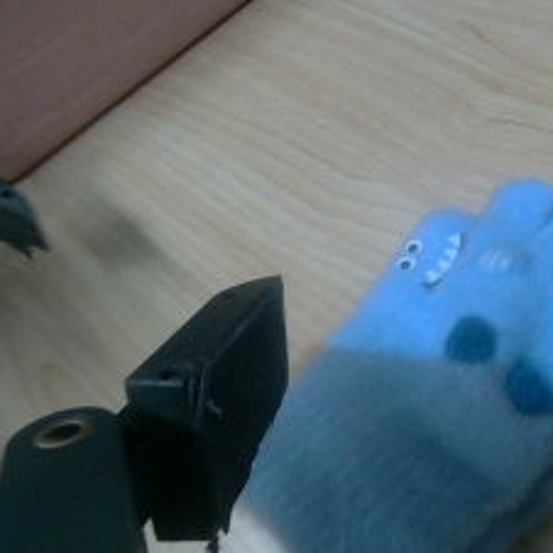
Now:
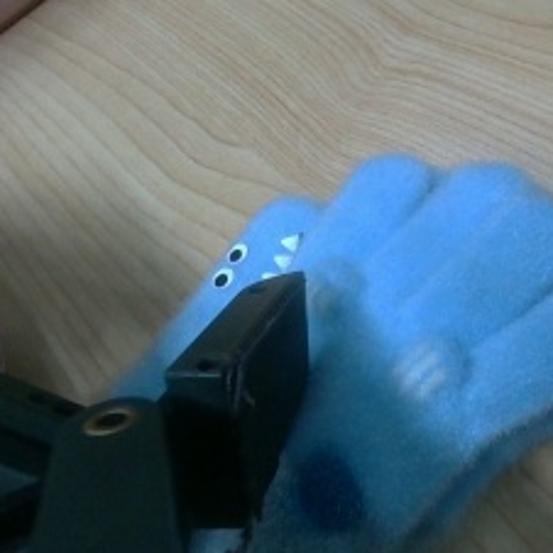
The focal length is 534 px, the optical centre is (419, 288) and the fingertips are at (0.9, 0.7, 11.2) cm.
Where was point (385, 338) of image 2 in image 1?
out of view
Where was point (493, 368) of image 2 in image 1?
out of view
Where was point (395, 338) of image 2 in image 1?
out of view
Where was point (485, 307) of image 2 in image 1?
out of view
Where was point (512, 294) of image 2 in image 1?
out of view
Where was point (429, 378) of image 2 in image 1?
out of view
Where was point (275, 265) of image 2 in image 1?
[445, 255]
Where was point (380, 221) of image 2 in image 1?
[528, 222]
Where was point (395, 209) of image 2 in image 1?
[537, 214]
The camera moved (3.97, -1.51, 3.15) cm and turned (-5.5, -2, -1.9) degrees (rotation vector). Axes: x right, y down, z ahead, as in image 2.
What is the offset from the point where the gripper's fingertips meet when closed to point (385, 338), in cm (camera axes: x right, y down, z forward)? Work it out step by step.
In image 1: out of view, so can't triangulate
Depth by eye: about 8.7 cm
Right of the camera = (x - centre x) * depth / focal length = (385 - 419) * 8.7 / 534 = -0.6 cm
Down from the camera = (y - centre y) * depth / focal length = (338 - 288) * 8.7 / 534 = 0.8 cm
From the fingertips = (right, down, depth) - fingertips = (-0.6, 0.8, 8.7) - (0.9, 0.7, 11.2) = (-1.5, 0.1, -2.5) cm
Would closing now pinch that exact spot? yes
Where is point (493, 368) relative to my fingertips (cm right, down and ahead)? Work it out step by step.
In image 1: out of view, so can't triangulate
Depth by eye: about 8.2 cm
Right of the camera = (x - centre x) * depth / focal length = (493 - 419) * 8.2 / 534 = 1.1 cm
Down from the camera = (y - centre y) * depth / focal length = (368 - 288) * 8.2 / 534 = 1.2 cm
From the fingertips = (right, down, depth) - fingertips = (1.1, 1.2, 8.2) - (0.9, 0.7, 11.2) = (0.2, 0.5, -3.0) cm
Would closing now pinch that exact spot? maybe
